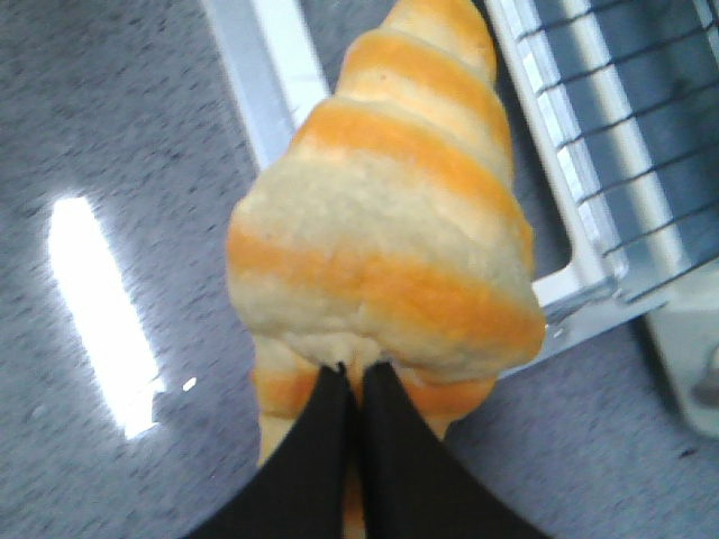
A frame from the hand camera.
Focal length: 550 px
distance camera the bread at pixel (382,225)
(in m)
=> 0.115 metres
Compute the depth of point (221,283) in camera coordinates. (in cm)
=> 26.2 centimetres
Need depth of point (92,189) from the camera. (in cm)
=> 25.5 centimetres
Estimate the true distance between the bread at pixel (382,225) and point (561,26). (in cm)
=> 21.9 centimetres
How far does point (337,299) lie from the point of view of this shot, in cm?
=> 11.2 centimetres
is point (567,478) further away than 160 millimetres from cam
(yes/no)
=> yes
